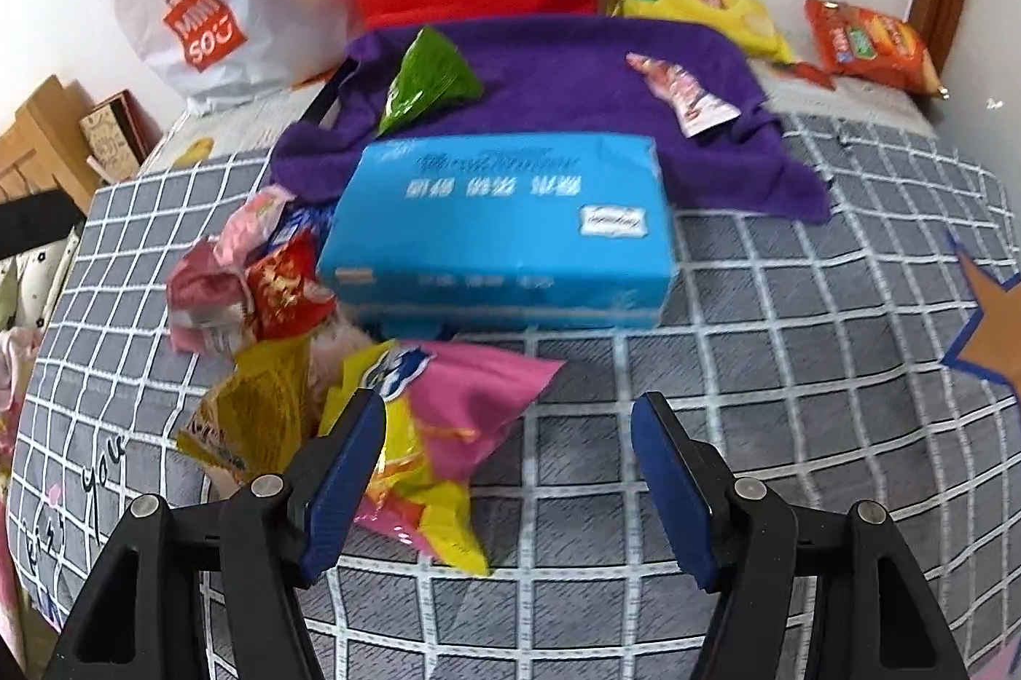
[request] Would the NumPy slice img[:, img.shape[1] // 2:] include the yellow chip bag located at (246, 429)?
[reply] no
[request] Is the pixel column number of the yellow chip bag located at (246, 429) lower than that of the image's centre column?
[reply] yes
